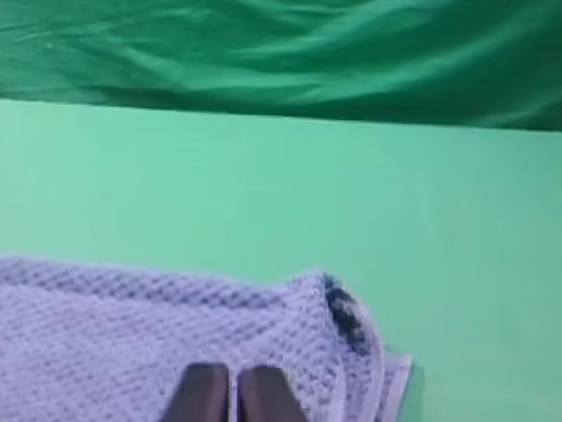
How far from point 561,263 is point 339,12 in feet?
1.07

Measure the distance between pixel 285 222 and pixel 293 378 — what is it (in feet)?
0.71

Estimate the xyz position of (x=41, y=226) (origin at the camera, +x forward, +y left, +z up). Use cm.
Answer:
(61.7, 18.0, -1.2)

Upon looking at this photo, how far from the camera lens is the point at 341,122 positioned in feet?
2.48

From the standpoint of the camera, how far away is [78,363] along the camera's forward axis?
43.7 centimetres

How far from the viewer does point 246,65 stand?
31.75 inches

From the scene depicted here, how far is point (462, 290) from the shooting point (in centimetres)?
51.6

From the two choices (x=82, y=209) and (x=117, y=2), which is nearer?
(x=82, y=209)

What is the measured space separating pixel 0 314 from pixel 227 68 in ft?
1.33

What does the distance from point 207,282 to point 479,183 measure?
0.25 meters

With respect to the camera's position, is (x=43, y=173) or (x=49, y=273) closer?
(x=49, y=273)

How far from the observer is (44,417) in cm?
39.9

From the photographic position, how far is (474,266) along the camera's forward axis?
53.7cm

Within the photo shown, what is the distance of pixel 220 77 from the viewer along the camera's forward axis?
82.0 cm

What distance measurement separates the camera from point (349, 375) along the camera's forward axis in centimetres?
43.4

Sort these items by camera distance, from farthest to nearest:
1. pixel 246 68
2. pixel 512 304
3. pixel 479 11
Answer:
1. pixel 246 68
2. pixel 479 11
3. pixel 512 304

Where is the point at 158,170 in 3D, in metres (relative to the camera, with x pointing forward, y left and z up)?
(0.690, 0.102, 0.034)

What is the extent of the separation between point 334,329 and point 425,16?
397mm

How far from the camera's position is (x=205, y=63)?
818mm

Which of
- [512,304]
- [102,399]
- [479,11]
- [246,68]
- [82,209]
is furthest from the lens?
[246,68]

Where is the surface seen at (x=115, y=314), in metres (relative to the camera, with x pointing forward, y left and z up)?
(0.471, 0.094, -0.059)

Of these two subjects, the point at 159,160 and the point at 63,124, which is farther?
the point at 63,124

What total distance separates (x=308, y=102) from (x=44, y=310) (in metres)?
0.40
